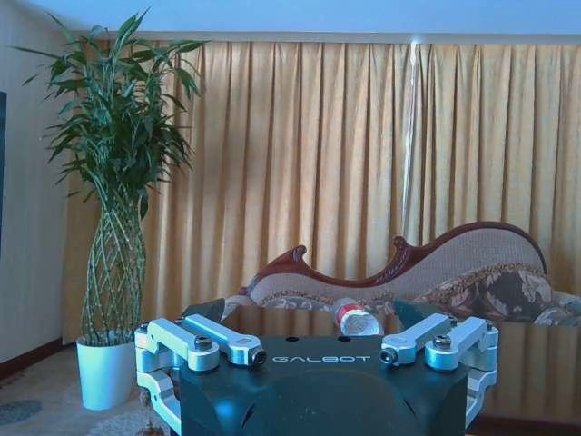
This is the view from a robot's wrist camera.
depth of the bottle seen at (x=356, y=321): 652 millimetres.
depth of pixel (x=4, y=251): 2171 millimetres.
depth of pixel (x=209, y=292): 2639 millimetres.
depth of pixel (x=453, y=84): 2554 millimetres.
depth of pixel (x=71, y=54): 1794 millimetres.
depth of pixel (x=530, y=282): 1690 millimetres.
